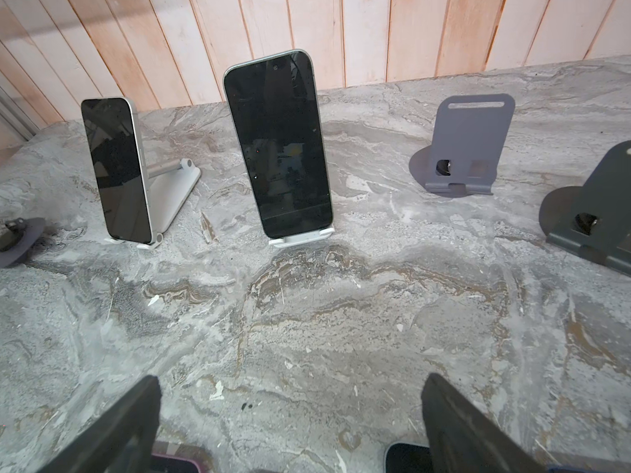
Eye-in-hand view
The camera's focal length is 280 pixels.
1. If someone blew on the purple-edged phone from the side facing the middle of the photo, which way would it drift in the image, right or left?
left
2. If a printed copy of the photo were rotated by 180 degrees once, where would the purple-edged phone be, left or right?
right
